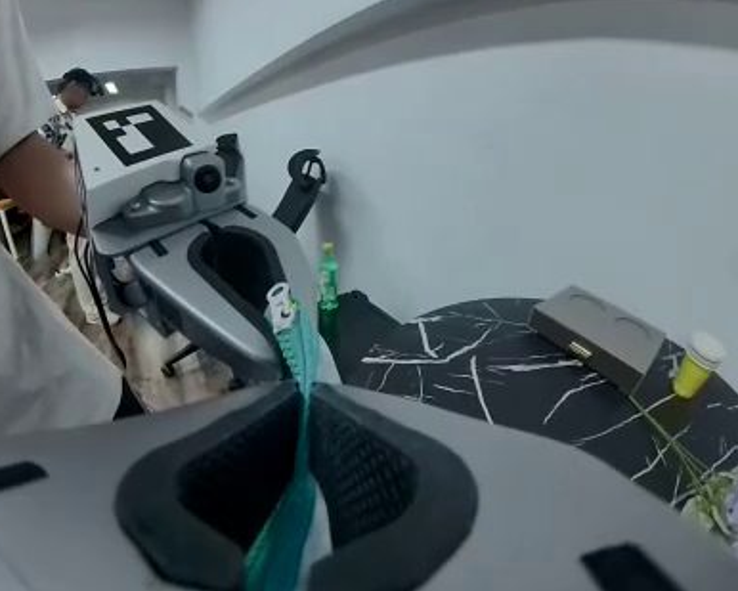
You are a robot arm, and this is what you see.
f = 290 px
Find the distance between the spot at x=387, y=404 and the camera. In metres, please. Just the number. 0.10
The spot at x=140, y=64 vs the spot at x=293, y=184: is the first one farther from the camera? Yes.
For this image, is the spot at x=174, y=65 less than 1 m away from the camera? No.
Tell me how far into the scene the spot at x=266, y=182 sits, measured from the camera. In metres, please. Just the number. 1.89
